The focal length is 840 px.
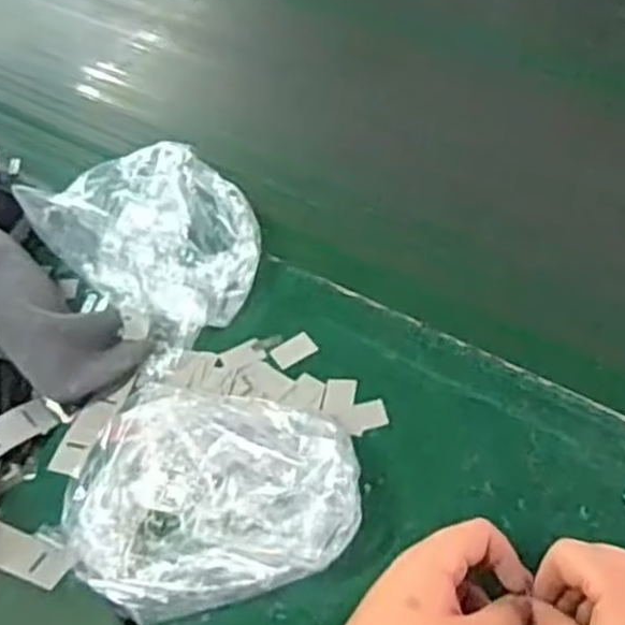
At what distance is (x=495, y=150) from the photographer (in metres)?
1.368

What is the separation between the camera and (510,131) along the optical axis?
4.422 ft

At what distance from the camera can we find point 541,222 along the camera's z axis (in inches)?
53.92

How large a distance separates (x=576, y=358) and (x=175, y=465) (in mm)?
933

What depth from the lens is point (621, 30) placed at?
1.231 metres

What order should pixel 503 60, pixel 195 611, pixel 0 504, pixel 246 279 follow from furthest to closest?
pixel 503 60
pixel 246 279
pixel 0 504
pixel 195 611

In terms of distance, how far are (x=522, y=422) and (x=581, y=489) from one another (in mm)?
63

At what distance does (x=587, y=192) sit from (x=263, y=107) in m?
0.554

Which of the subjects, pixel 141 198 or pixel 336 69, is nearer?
pixel 141 198

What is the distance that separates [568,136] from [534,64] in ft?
0.430

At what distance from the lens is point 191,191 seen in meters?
0.702

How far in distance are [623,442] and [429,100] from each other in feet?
3.018

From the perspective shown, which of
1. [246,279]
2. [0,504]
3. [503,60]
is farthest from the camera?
[503,60]

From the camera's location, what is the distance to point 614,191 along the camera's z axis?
130.9cm

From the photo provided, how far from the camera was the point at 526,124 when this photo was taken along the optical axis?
1.342m

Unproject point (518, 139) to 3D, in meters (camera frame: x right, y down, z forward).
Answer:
(0.343, -0.290, 1.350)

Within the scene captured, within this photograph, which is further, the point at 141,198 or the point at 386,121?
the point at 386,121

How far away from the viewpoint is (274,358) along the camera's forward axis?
661mm

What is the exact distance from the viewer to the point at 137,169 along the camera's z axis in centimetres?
74.2

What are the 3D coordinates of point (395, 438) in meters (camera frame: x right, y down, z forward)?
(0.061, 0.089, 0.599)

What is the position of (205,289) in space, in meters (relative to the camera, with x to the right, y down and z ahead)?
(-0.082, -0.019, 0.675)

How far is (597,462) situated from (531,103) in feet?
2.965

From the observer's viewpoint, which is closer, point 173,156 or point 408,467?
point 408,467
